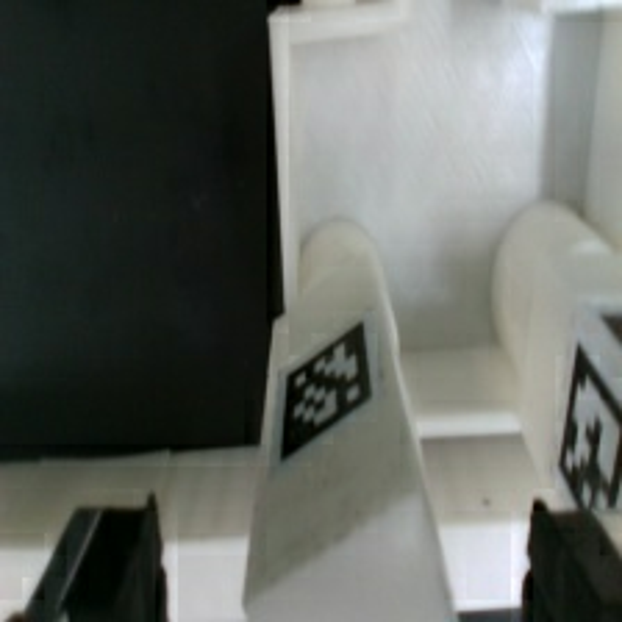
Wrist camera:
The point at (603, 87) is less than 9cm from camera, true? No.
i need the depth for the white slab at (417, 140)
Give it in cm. About 14.2cm.
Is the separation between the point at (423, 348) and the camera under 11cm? No.
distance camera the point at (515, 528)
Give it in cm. About 14.7cm.
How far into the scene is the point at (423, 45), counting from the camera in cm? About 13.6cm.
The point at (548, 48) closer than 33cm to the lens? Yes.
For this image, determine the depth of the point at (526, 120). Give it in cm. About 14.1cm.
